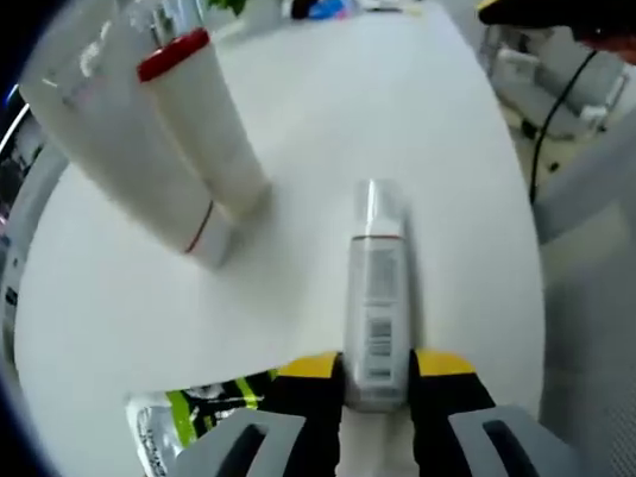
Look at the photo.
Measured point to point, the sachet @ (206, 401) and the silver bottle @ (375, 278) are 5.0 in apart.
The white table @ (356, 82) has a depth from the camera of 10.3 in.
The distance from the camera to the silver bottle @ (375, 278) is 4.4 in.
The estimated distance from the spot at pixel (220, 336) to the white table @ (356, 82) is 11.5 in.
As the crow flies, the spot at pixel (252, 44) to the spot at pixel (436, 270) is 25.8 in.
From the camera, the spot at pixel (303, 296) is more distant than the spot at pixel (184, 74) by 2.1 in.
